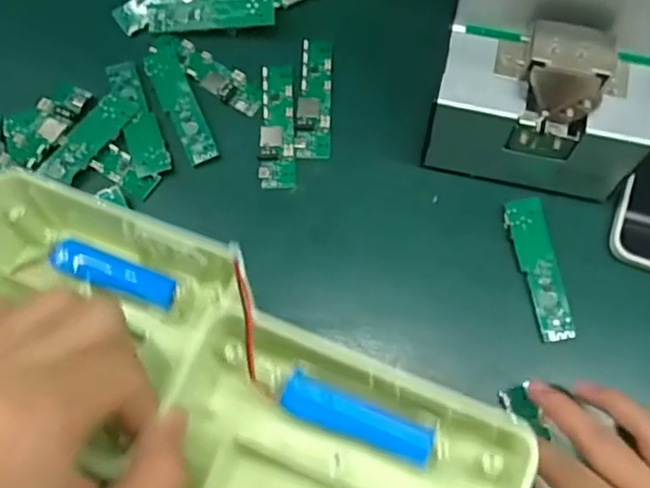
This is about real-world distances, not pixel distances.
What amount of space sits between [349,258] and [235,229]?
7.6cm

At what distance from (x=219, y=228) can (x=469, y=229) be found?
0.537 feet

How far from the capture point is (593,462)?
0.282 m

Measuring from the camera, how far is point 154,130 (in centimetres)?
41.7

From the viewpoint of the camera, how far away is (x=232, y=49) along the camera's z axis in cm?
43.8

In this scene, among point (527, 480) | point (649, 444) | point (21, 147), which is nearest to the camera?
point (527, 480)

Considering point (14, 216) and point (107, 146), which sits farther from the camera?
point (107, 146)

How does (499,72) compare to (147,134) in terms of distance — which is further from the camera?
(147,134)

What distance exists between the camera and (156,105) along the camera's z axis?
424 mm

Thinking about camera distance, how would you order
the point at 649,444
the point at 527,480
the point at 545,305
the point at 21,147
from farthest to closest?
1. the point at 21,147
2. the point at 545,305
3. the point at 649,444
4. the point at 527,480

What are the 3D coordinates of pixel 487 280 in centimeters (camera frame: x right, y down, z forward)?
(10.5, 2.3, 38.2)

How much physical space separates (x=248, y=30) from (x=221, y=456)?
12.32 inches

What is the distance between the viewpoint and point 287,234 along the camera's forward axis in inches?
15.49

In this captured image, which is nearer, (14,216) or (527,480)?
(527,480)

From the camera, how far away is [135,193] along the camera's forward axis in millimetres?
404

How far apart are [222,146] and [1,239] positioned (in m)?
0.148

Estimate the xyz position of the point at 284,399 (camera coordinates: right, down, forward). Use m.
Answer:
(-0.017, 0.067, 0.261)

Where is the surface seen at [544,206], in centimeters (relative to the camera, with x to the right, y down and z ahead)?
(14.6, -2.5, 39.0)

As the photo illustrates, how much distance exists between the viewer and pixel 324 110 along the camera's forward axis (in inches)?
16.45

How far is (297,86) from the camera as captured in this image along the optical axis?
42.3cm

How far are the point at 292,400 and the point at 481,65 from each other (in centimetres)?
21.1

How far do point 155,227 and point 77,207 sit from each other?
0.050 metres

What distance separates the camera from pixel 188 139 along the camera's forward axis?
1.353 feet
